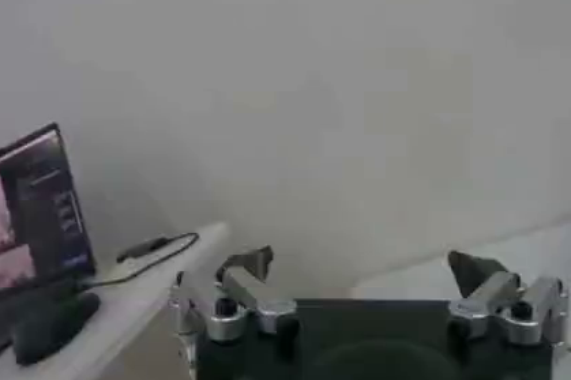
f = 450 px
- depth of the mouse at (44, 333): 47 cm.
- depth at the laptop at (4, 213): 76 cm.
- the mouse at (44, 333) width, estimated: 5 cm.
